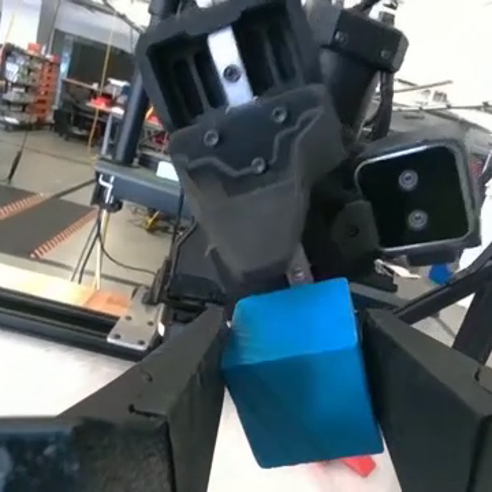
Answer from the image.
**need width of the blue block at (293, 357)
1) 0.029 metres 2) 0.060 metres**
1

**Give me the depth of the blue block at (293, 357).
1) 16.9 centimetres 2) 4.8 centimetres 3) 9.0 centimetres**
3

